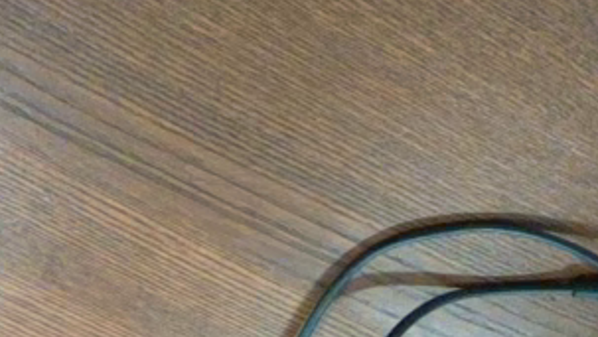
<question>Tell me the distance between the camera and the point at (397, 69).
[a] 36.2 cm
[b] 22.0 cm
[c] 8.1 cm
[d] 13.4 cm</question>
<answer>[b] 22.0 cm</answer>
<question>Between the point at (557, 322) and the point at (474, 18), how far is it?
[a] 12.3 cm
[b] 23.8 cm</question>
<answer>[a] 12.3 cm</answer>
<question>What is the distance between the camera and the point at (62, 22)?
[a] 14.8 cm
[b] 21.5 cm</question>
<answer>[b] 21.5 cm</answer>
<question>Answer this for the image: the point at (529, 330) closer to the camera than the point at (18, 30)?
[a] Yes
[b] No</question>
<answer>[b] No</answer>
